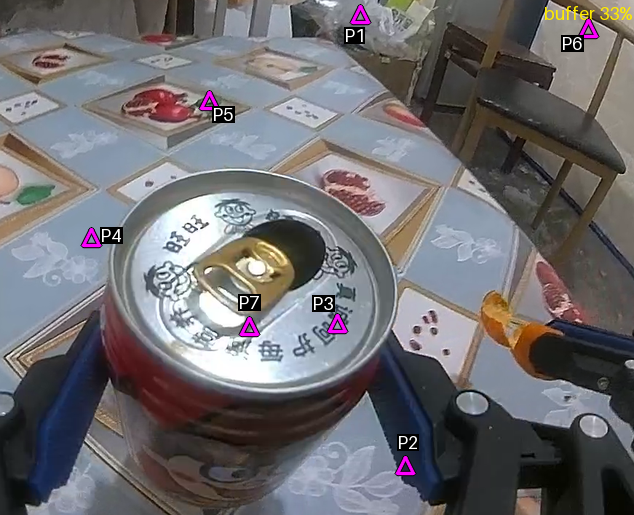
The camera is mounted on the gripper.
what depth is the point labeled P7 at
3.1 inches
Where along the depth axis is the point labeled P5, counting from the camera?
17.4 inches
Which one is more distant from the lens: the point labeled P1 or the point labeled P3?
the point labeled P1
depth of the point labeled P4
10.2 inches
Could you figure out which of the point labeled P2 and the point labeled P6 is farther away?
the point labeled P6
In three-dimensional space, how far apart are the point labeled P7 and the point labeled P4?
8.8 inches
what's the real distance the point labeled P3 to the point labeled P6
72.9 inches
